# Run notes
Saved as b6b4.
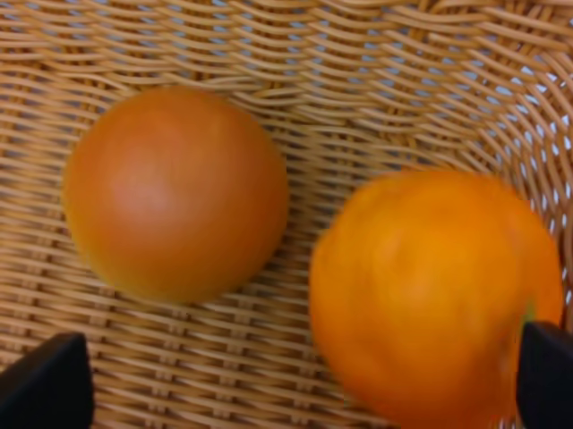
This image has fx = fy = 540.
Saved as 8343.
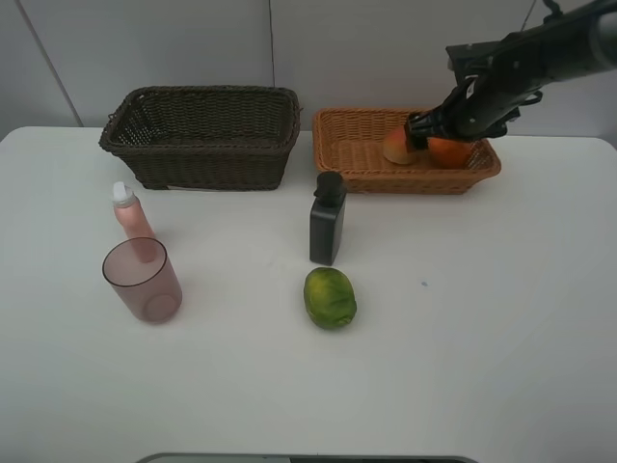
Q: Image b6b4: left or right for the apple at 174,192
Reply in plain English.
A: The apple at 174,192 is positioned to the gripper's left.
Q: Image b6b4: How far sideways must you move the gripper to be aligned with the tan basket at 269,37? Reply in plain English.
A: The horizontal offset in the image from the tool tip to the tan basket at 269,37 is 0.4 inches left.
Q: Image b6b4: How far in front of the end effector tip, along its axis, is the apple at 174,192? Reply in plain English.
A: Along the tool axis, the apple at 174,192 sits beyond the tool tip by 1.8 inches.
